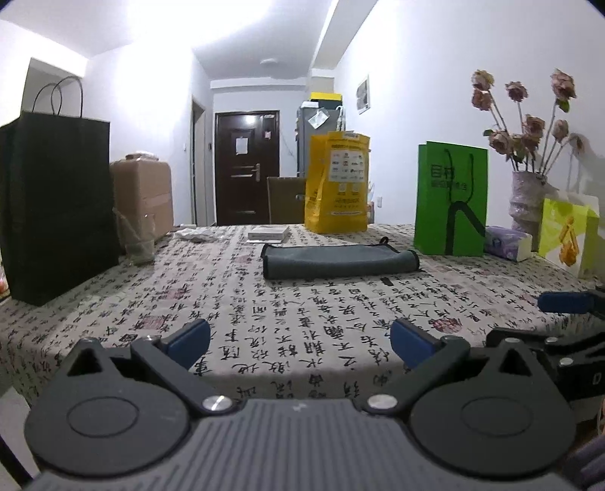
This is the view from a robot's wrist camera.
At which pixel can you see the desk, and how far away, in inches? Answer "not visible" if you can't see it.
(114, 302), 14.5 inches
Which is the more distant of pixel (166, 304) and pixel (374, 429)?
pixel (166, 304)
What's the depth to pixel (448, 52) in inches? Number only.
40.8
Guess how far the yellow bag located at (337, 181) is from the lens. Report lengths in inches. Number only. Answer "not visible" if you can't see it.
31.8
